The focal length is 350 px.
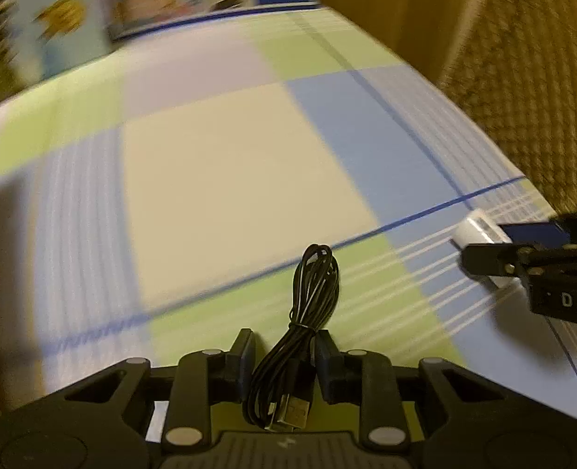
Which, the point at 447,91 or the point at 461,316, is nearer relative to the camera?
the point at 461,316

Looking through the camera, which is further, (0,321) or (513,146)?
(513,146)

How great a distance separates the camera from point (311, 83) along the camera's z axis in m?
0.296

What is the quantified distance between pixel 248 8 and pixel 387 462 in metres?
0.484

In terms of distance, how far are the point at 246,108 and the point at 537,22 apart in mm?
619

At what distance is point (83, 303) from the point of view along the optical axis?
0.171m

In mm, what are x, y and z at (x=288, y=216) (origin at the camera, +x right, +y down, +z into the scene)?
(0, -11, 211)

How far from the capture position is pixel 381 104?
28.5 centimetres

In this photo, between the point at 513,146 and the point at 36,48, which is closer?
the point at 36,48

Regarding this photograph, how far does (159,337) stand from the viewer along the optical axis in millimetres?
165

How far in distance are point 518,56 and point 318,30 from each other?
0.459 metres

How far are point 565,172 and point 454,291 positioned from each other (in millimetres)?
558

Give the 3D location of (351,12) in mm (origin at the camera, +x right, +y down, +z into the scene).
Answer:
(118, -422, 553)

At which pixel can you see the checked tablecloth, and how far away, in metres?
(211, 181), 0.224 metres

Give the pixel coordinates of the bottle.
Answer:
(479, 232)

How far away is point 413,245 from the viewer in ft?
0.668

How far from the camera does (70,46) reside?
0.971ft

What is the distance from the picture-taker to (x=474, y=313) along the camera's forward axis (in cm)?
18.0

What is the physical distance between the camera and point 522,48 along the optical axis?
1.635 feet

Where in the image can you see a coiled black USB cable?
(316, 274)
